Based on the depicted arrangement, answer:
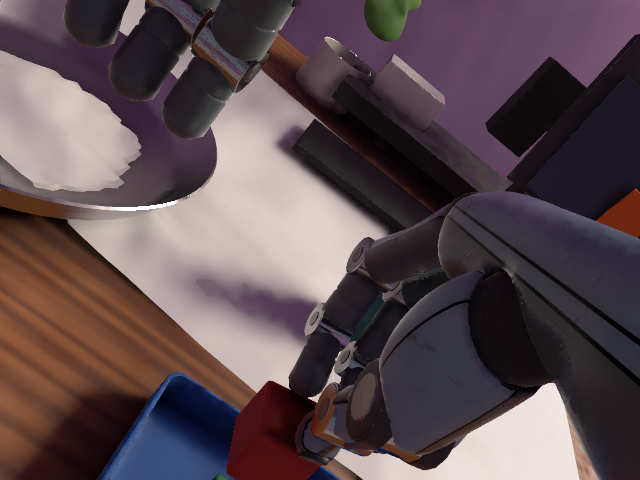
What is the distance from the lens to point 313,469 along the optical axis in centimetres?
18.8

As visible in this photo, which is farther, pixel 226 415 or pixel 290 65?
pixel 290 65

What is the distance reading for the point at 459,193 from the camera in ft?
2.971

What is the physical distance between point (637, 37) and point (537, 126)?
219mm

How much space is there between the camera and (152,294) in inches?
14.95

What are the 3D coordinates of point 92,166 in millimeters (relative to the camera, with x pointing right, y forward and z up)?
(-187, 416, 61)

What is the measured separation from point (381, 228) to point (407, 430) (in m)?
0.613

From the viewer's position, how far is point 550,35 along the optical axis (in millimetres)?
1395

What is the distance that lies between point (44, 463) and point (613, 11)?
5.229 ft

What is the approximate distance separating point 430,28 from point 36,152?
51.01 inches

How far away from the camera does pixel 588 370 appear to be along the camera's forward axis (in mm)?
70

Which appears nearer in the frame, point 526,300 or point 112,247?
point 526,300

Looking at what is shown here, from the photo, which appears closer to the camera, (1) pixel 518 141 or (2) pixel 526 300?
(2) pixel 526 300

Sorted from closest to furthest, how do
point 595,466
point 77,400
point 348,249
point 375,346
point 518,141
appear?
1. point 595,466
2. point 375,346
3. point 77,400
4. point 348,249
5. point 518,141

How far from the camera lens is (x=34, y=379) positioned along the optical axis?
0.948ft

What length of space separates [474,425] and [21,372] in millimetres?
270

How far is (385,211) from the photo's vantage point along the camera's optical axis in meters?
0.716

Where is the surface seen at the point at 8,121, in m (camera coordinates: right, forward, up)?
(-0.247, 0.400, 0.094)

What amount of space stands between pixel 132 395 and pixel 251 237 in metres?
0.213

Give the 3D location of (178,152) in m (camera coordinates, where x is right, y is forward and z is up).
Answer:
(-0.138, 0.494, 0.086)

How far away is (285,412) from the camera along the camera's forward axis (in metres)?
0.194

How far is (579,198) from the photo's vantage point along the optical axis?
0.798 metres

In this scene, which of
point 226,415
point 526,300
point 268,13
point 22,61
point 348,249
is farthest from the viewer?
point 348,249
